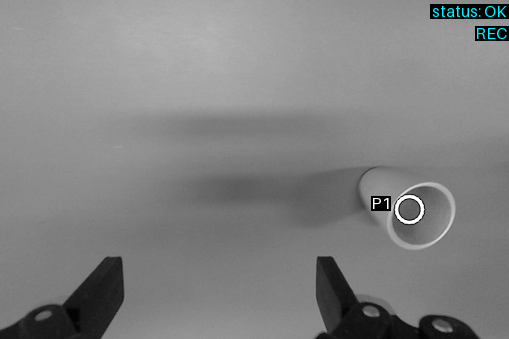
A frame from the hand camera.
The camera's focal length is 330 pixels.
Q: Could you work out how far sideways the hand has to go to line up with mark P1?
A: Right: 23.5 cm
